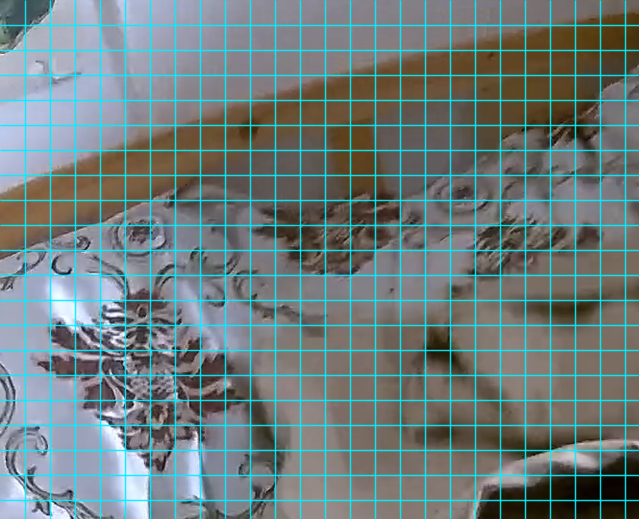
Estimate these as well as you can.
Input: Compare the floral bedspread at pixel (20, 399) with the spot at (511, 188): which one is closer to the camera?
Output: the floral bedspread at pixel (20, 399)
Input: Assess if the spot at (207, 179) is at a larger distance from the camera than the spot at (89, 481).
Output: yep
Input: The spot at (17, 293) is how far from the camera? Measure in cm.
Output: 56.9 centimeters
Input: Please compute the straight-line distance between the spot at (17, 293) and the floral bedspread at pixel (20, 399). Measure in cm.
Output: 13.1 centimeters
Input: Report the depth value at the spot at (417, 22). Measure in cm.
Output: 83.8 centimeters
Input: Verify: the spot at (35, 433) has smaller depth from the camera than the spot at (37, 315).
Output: yep
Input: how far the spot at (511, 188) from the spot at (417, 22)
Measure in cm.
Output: 26.0 centimeters
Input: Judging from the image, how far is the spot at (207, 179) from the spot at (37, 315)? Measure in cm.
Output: 27.4 centimeters
